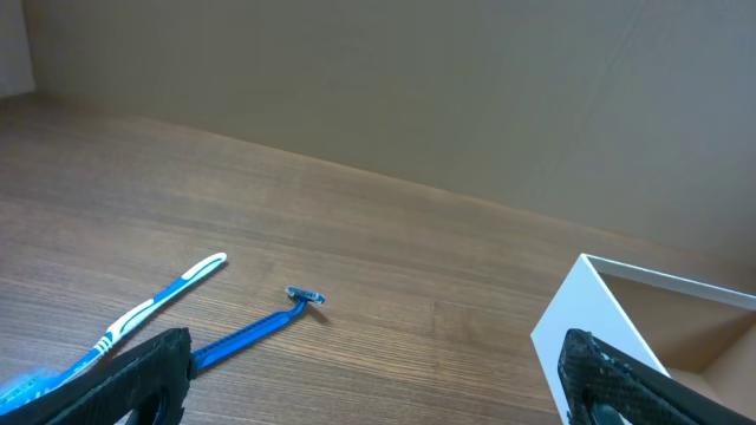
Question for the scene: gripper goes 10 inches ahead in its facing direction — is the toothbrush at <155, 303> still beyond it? no
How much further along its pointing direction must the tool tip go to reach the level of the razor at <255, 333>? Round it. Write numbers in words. six inches
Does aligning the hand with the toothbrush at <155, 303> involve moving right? no
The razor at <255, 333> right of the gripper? no
